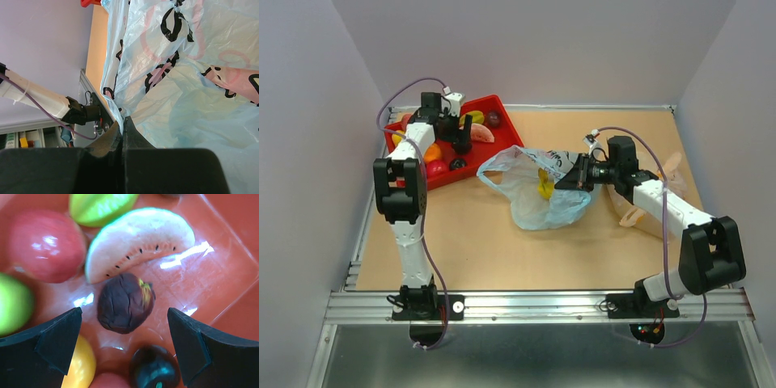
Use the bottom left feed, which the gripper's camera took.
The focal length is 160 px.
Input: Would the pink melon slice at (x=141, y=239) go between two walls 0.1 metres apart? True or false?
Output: True.
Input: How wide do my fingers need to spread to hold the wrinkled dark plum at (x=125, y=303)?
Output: About 0.06 metres.
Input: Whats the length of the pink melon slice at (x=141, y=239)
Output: About 0.12 metres.
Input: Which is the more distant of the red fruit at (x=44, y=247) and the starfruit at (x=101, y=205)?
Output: The starfruit.
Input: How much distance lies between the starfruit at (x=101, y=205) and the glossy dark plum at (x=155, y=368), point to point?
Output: About 0.19 metres.
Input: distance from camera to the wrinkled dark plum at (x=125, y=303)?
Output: About 0.16 metres.
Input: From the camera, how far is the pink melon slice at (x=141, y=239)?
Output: About 0.18 metres.
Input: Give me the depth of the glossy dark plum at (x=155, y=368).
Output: About 0.18 metres.
